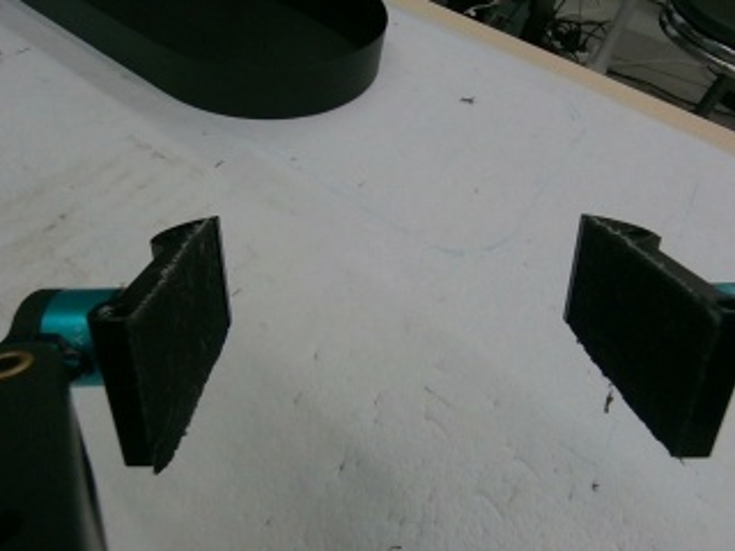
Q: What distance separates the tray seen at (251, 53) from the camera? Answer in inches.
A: Along the camera's viewing axis, the tray seen at (251, 53) is 12.4 in out.
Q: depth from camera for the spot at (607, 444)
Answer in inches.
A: Seen from the camera, the spot at (607, 444) lies at a depth of 7.1 in.
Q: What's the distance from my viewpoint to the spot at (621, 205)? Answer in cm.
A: The estimated depth of the spot at (621, 205) from the camera is 26.7 cm.
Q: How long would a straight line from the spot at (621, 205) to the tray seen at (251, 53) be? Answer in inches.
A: Taking depth into account, the spot at (621, 205) and the tray seen at (251, 53) are 9.4 in apart.
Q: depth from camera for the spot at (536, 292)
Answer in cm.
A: From where the picture was taken, the spot at (536, 292) is about 22.0 cm away.
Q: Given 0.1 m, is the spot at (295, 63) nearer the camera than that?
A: no
